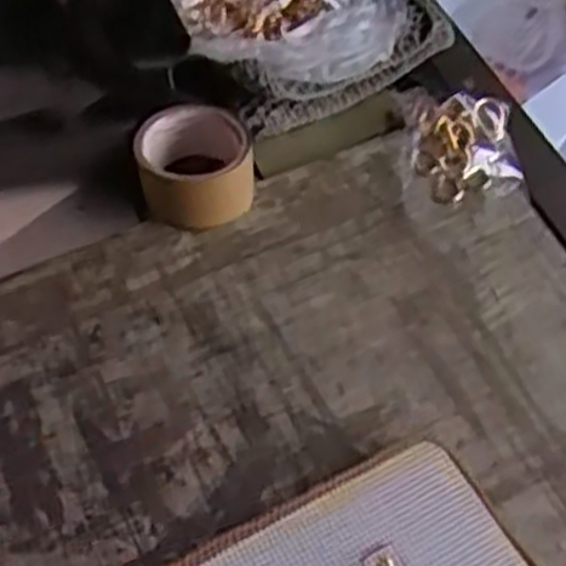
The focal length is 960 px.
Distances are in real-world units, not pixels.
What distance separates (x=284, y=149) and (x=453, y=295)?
0.187 meters

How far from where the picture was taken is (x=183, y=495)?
2.006ft

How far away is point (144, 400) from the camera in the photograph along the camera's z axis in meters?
0.644

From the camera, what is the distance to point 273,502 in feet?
2.009

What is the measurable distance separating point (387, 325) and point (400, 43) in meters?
0.270

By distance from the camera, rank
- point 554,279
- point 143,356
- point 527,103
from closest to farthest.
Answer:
1. point 143,356
2. point 554,279
3. point 527,103

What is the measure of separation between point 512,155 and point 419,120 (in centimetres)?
8.1

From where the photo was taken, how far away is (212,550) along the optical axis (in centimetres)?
57.8

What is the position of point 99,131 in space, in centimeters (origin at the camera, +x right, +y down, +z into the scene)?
(-14.2, -11.7, 73.9)

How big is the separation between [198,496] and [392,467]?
128 millimetres

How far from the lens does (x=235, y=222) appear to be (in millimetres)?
727

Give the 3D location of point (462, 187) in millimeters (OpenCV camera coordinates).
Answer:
(144, -77, 767)

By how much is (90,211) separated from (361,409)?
25.7 centimetres

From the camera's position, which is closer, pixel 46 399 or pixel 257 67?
pixel 46 399

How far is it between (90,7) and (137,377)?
367 mm

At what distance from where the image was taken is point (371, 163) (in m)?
0.784

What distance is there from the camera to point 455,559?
0.590m

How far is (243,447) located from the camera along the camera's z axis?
63.0 cm

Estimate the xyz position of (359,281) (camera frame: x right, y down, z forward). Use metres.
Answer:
(0.057, -0.001, 0.720)

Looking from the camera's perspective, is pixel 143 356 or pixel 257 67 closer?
pixel 143 356

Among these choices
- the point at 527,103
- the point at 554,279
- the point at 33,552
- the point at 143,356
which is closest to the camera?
the point at 33,552

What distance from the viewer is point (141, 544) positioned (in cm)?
59.4

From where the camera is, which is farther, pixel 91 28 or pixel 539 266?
pixel 91 28
